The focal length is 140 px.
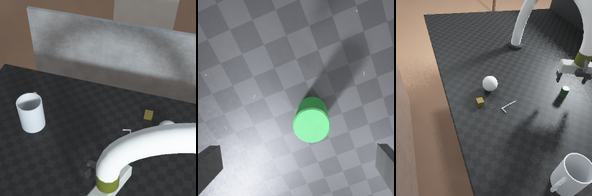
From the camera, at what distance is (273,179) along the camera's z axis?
0.197 meters

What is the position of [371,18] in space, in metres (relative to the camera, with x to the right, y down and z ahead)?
(0.080, -0.084, 0.137)

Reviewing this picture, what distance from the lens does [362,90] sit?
0.507ft

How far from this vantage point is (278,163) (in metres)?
0.190

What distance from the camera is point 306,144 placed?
179 mm

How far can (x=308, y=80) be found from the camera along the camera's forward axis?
0.526 ft

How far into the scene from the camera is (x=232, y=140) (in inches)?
7.48

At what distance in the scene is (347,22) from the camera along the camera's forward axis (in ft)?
0.463

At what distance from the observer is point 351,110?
161mm

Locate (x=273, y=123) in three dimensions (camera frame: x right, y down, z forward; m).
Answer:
(-0.026, 0.032, 0.178)

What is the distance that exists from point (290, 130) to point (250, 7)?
0.140m

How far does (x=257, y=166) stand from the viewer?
19.5 centimetres

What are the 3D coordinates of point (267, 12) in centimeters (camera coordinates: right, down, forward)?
(-2.7, -8.8, 15.0)
